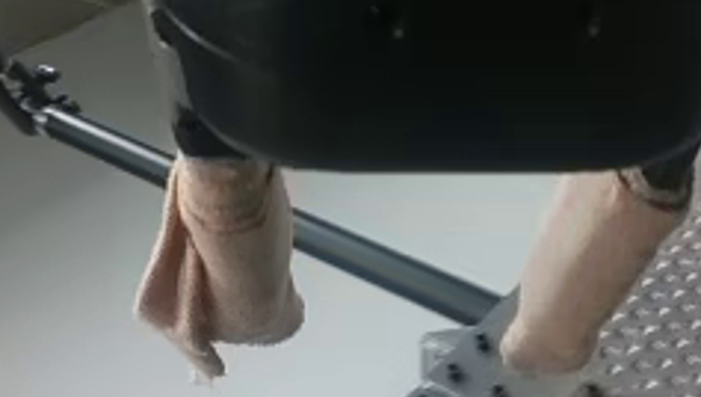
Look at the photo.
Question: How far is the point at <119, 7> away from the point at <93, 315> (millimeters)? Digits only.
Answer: 1466

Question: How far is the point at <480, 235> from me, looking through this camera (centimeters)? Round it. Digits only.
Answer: 169

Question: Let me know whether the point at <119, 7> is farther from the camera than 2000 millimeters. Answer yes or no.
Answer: Yes

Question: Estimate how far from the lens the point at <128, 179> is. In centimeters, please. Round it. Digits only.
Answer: 199

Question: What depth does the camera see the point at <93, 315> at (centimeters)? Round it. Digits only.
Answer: 161

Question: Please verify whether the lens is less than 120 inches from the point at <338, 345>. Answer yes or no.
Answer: Yes

